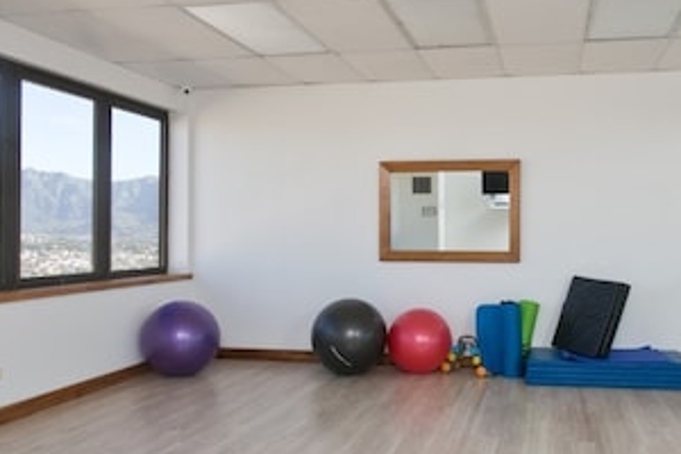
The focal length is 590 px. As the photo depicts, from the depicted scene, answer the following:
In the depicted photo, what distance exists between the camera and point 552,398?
432 cm

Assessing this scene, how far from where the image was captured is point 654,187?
495cm

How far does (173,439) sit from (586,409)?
9.17ft

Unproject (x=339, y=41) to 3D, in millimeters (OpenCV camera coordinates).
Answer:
(32, -1419, 4614)

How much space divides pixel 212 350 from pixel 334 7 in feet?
10.5

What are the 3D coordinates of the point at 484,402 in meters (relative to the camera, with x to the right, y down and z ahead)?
(1.11, 1.34, 4.30)

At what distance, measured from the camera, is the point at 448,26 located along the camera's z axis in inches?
164

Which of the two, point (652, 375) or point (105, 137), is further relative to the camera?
point (105, 137)

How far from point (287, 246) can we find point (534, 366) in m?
2.69

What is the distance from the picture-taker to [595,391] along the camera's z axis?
14.7 ft

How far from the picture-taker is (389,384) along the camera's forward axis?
4937 mm

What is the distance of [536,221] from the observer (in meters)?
5.27

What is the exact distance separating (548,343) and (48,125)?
15.1 feet

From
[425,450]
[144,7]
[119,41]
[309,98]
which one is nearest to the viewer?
[425,450]

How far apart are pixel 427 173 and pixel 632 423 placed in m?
2.90

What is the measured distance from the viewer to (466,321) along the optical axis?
5.44 m

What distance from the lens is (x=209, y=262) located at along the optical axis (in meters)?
6.26

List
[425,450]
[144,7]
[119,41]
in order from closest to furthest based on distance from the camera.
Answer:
1. [425,450]
2. [144,7]
3. [119,41]

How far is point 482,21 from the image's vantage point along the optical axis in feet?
13.2

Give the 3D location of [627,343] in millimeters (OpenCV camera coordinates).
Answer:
(2605, 1061, 4939)

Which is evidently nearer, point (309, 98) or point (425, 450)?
point (425, 450)

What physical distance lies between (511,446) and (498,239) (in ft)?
7.88

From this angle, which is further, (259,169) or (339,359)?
(259,169)
